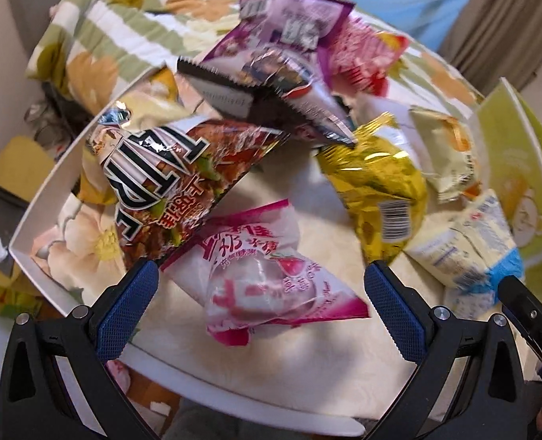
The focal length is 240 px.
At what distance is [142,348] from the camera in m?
0.136

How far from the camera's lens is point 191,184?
0.380 feet

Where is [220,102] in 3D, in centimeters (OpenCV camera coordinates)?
(-3.3, -7.8, 14.7)

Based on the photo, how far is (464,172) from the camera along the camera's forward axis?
19.7 cm

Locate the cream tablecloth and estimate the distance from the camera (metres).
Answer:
[302, 357], 0.158 metres

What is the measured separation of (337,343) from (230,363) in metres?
0.080

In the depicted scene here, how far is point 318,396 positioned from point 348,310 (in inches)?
3.49

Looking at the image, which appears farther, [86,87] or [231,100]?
[86,87]

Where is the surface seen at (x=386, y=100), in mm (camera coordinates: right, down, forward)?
(134, -132, 233)

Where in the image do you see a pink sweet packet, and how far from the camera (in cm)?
[263, 278], 12.5 cm

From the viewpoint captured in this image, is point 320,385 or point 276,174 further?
point 276,174

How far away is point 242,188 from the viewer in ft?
0.648

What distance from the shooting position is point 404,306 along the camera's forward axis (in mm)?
73

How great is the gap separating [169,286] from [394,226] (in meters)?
0.168

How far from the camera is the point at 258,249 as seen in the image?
136 mm

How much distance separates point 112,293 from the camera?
0.074 meters

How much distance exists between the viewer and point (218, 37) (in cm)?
56.7

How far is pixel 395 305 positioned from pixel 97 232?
0.658 feet
